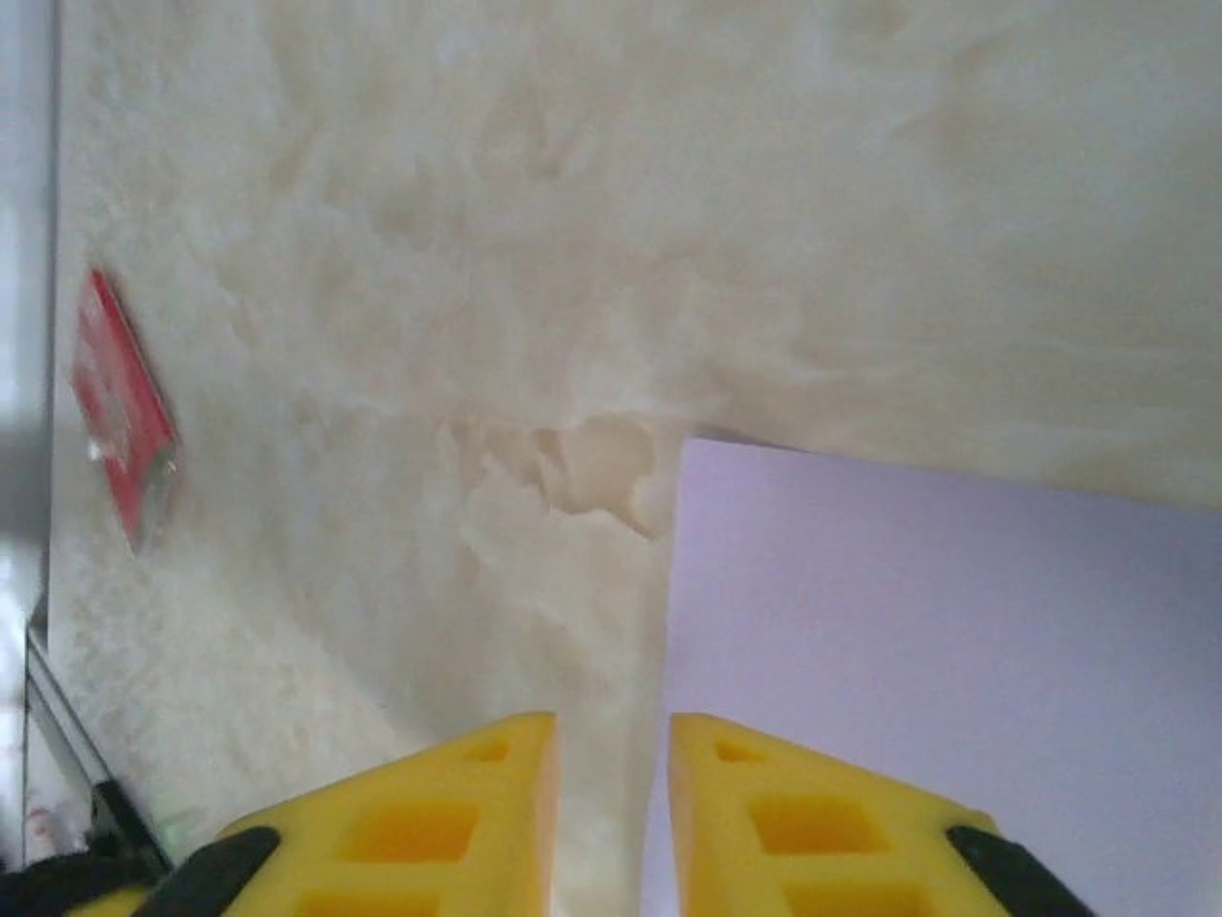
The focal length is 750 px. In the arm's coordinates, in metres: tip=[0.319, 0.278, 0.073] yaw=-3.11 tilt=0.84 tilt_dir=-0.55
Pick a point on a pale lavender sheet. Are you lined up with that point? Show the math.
Pale lavender sheet: at (995, 644)
Spot straight below the gripper: (854, 643)
Error right in the picture ≈ 0.025 m
Error up in the picture ≈ 0.004 m
Picture right, in the arm's axes = (cos(yaw), sin(yaw)) = (cos(-3.11), sin(-3.11)) = (-1.000, -0.032)
Picture up, in the arm's axes = (-sin(yaw), cos(yaw)) = (0.032, -1.000)
Move = error right * picture right + error up * picture up = 0.025 * (-1.000, -0.032) + 0.004 * (0.032, -1.000) = (-0.025, -0.005) m
Goal = tip + move = (0.319, 0.278) + (-0.025, -0.005) = (0.294, 0.273) m
Distance to move = sqrt((-0.025)^2 + (-0.005)^2) = 0.025 m
Lined up (within 0.02 m)? 0.025 >= 0.02, so no
